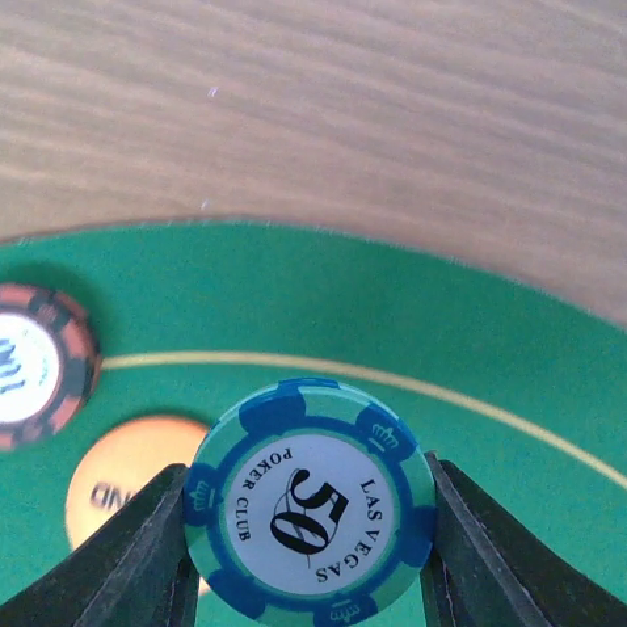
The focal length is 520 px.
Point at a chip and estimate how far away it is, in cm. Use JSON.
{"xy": [311, 489], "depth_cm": 7.9}
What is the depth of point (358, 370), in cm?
14.0
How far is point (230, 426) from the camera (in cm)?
7.8
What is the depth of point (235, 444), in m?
0.078
